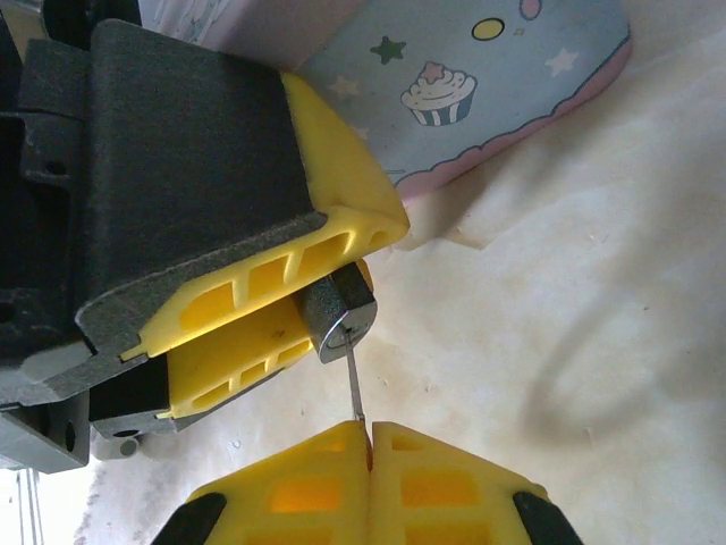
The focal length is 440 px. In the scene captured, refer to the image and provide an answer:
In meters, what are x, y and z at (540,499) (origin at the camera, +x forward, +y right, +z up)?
(0.062, 0.025, -0.032)

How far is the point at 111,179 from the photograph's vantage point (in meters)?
0.065

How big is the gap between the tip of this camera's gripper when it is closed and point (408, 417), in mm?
33

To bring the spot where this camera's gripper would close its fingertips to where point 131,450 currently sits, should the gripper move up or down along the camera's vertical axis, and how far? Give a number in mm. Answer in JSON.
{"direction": "down", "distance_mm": 72}

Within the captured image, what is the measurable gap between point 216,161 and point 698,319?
0.294 feet

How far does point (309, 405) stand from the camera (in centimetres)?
15.8

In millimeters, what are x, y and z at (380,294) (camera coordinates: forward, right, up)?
(145, 5, -7)

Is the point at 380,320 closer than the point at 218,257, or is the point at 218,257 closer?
the point at 218,257

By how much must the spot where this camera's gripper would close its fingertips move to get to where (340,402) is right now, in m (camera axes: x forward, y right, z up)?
(0.052, -0.009, -0.007)

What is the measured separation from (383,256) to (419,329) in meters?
0.030

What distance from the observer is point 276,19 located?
80mm

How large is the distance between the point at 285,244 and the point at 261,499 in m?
0.039

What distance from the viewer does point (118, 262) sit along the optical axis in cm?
6.0

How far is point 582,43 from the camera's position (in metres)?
0.094

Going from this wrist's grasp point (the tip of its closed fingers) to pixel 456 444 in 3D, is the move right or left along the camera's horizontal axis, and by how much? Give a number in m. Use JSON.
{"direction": "right", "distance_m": 0.022}

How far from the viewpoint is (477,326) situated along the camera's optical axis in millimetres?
115

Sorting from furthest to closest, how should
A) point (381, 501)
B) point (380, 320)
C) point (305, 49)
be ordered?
point (380, 320)
point (305, 49)
point (381, 501)

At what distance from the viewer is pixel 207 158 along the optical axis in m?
0.071

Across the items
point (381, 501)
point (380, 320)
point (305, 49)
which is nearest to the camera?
point (381, 501)

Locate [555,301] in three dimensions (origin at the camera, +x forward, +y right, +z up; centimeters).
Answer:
(10.1, 4.3, -0.7)

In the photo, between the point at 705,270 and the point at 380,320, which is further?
the point at 380,320

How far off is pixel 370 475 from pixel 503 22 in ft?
0.286

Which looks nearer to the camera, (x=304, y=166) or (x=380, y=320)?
(x=304, y=166)

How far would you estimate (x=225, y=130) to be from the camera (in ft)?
0.248

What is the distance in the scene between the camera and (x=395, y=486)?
6.6 centimetres
